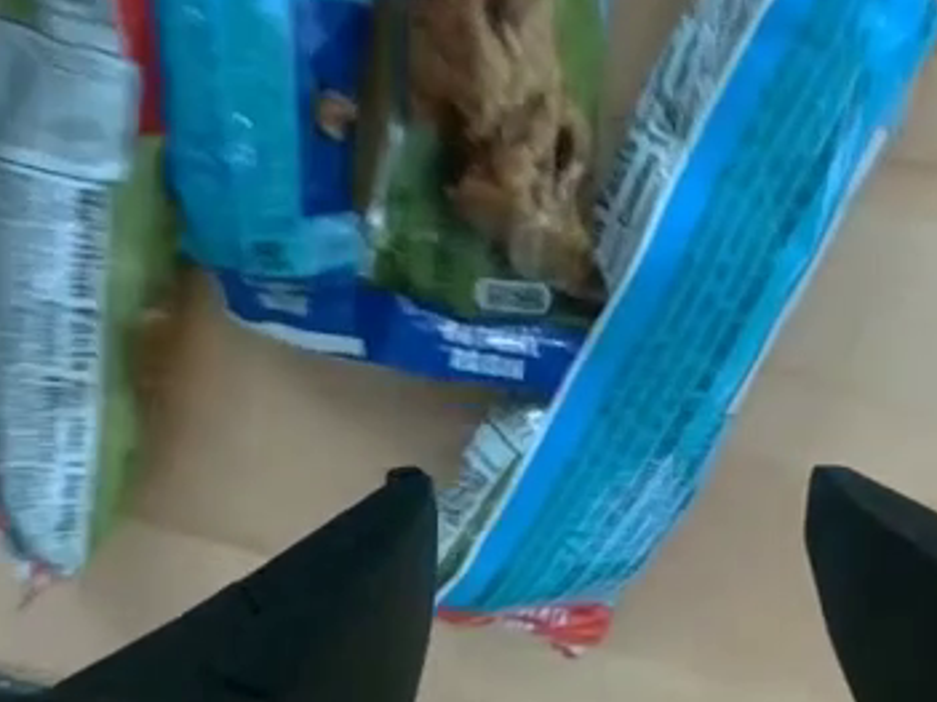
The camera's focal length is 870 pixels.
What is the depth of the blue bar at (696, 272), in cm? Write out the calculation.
True span: about 2.9 cm
Edges: (604, 227), (786, 317)
Apparent span = sqrt((786 - 604)^2 + (317 - 227)^2) = 203 px
Depth = focal length * true span / apparent span = 870 * 2.9 / 203 = 12.4 cm
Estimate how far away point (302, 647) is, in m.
0.063
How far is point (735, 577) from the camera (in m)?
0.154
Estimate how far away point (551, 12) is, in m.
0.112
